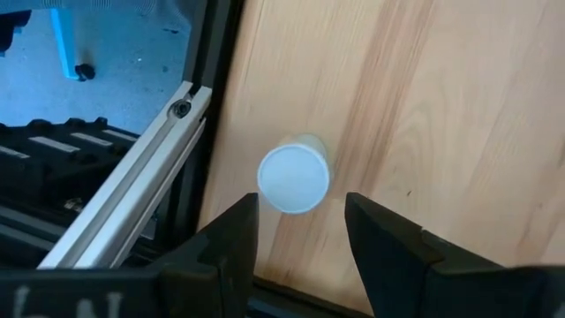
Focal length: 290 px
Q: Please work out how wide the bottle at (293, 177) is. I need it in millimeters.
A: 28 mm
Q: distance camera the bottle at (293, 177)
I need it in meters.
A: 0.104 m
